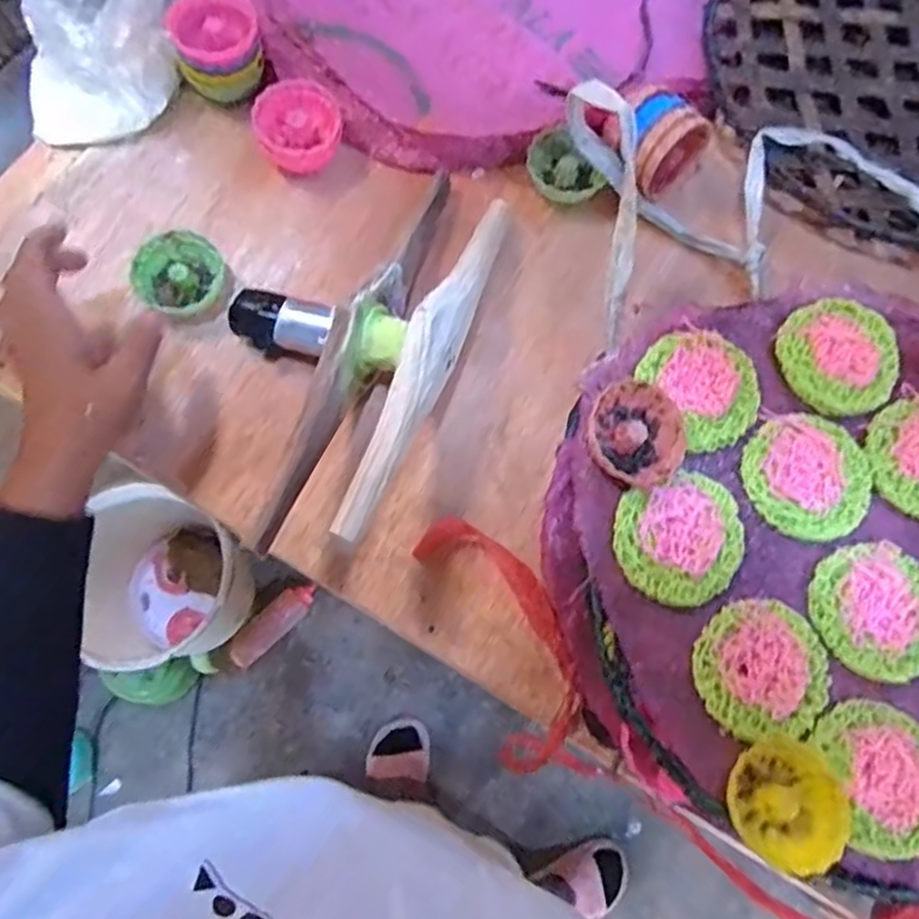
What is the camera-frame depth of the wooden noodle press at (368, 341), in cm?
46.5
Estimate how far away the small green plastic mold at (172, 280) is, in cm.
50.3
